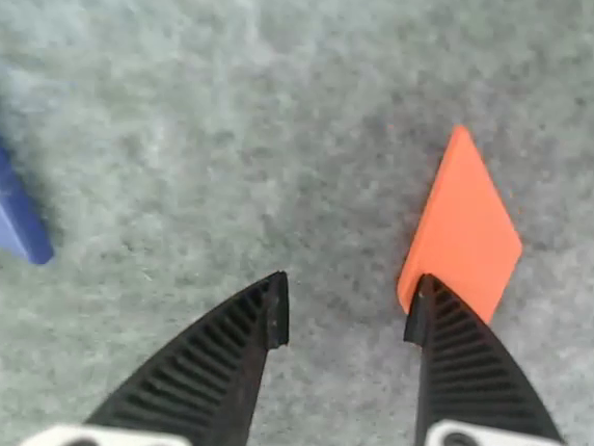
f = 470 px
What's the depth of the spot at column 8, row 113 in this frame? No need to be exact. Answer: approx. 113 mm
What's the depth of the spot at column 315, row 141 in this frame? No need to be exact. Answer: approx. 113 mm
What's the depth of the spot at column 246, row 41 in this frame? No need to be exact. Answer: approx. 106 mm
What's the depth of the spot at column 173, row 195 in this frame? No need to be exact. Answer: approx. 119 mm
What's the depth of the spot at column 362, row 237 in this frame? No need to be exact. Answer: approx. 121 mm
What's the depth of the spot at column 139, row 154 in this frame? No need to be exact. Answer: approx. 116 mm
